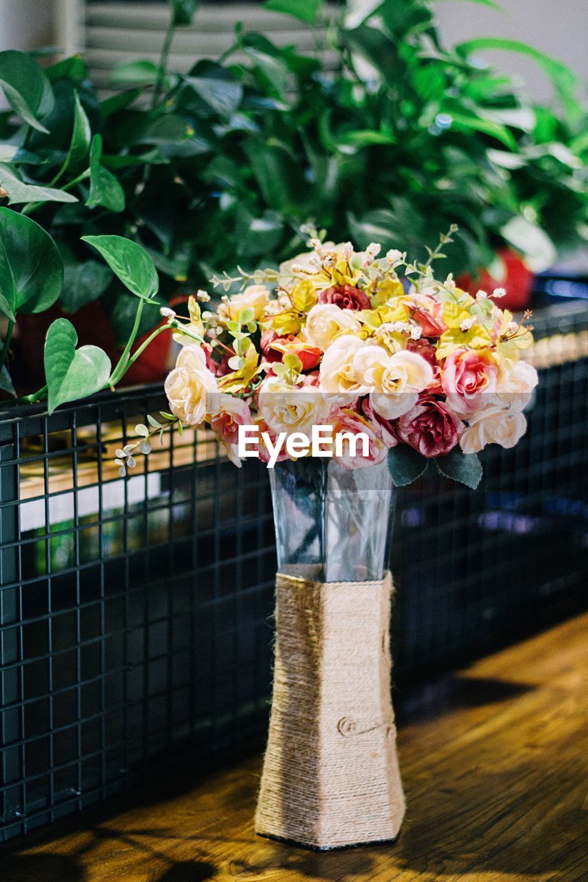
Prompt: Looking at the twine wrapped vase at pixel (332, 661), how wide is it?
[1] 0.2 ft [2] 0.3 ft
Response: 2

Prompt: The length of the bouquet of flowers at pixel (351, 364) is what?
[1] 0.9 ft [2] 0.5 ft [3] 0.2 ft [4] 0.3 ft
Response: 1

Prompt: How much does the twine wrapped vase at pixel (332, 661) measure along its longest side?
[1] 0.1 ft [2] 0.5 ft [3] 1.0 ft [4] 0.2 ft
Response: 3

